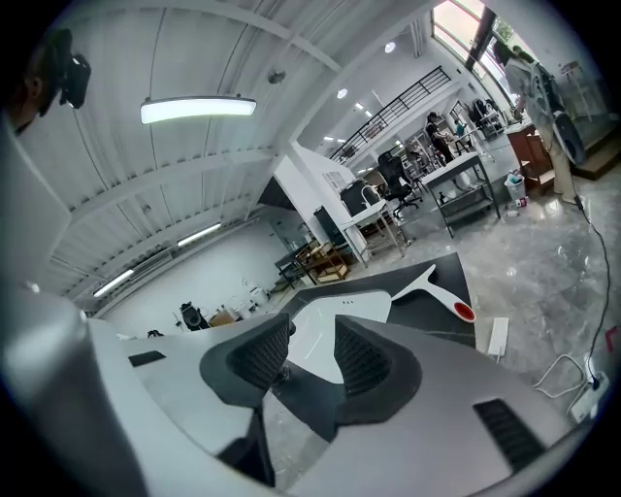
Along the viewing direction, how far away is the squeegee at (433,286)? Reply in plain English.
The z-distance from the camera to the squeegee at (433,286) is 0.273 m.

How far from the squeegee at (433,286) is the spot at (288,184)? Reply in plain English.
The distance separating the spot at (288,184) and the squeegee at (433,286) is roughly 3.467 m.

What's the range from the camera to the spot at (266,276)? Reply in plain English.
The spot at (266,276) is at a depth of 4.924 m.

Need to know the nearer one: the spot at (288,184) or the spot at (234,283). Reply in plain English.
Checking the spot at (288,184) against the spot at (234,283), the one with less depth is the spot at (288,184).

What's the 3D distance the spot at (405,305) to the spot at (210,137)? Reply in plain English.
The direct distance between the spot at (405,305) and the spot at (210,137) works out to 2.632 m.

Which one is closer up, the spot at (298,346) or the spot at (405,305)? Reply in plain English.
Between the spot at (298,346) and the spot at (405,305), the lens is nearest to the spot at (405,305).

